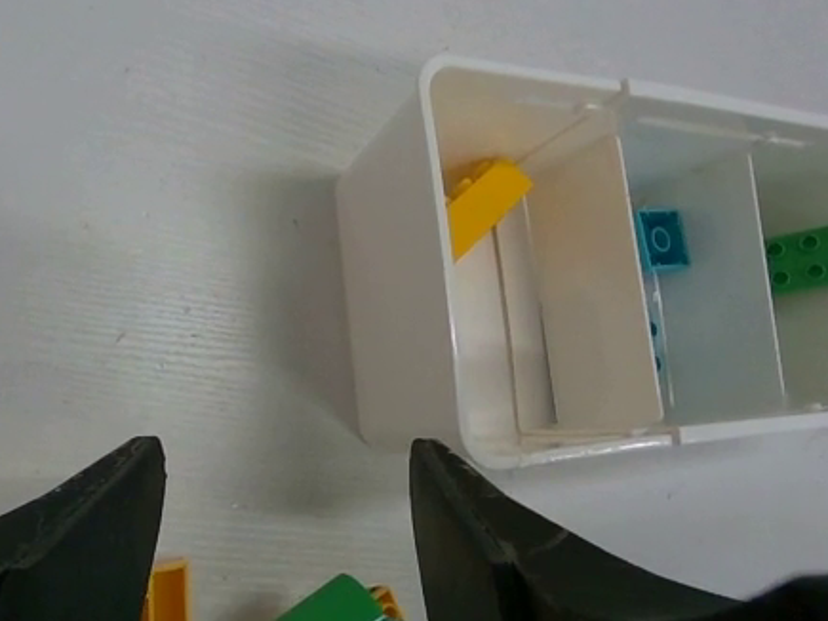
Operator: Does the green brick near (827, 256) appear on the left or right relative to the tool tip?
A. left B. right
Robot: B
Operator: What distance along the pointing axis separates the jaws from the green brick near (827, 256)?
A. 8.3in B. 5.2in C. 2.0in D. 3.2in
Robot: A
